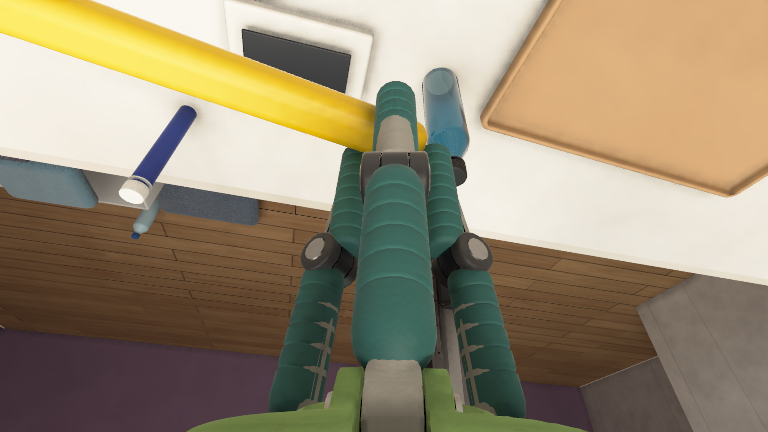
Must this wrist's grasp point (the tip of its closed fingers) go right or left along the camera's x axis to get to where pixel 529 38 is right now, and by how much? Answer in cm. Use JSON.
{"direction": "right", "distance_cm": 12.5}

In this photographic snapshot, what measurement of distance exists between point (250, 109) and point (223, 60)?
0.65 inches

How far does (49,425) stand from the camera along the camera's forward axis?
2998mm

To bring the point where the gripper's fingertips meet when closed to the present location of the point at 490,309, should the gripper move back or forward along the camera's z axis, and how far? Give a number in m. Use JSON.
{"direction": "back", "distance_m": 0.032}

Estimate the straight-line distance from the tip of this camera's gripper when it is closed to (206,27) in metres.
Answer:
0.30

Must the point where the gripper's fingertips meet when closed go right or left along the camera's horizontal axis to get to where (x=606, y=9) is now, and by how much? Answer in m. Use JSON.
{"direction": "right", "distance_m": 0.184}

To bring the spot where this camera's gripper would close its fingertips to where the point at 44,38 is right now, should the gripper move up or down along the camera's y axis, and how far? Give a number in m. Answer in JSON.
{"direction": "up", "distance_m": 0.031}

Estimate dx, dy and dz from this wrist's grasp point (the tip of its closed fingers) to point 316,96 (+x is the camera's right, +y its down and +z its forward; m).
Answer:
(-0.027, -0.019, -0.012)

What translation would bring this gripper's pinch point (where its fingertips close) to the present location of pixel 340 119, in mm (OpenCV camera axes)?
(-20, -12, -8)

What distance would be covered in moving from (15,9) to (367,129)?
0.342ft

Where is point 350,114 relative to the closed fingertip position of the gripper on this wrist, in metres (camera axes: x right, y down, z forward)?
(-0.016, -0.014, -0.008)

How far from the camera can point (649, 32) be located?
0.31m

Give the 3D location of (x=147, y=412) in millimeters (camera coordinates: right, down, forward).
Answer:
(-2164, 1798, 3205)

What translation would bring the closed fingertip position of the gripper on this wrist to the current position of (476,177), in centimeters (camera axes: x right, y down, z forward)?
(11.6, -2.8, 32.7)

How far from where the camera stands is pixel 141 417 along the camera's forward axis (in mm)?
3173

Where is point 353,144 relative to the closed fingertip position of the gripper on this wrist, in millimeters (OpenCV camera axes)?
(-16, -5, 0)

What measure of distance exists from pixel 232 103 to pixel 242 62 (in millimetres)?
14

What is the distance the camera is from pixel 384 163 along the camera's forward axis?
0.08 m

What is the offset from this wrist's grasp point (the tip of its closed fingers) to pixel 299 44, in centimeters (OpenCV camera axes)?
(-7.9, -12.9, 17.8)

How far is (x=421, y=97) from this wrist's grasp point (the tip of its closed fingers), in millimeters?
265
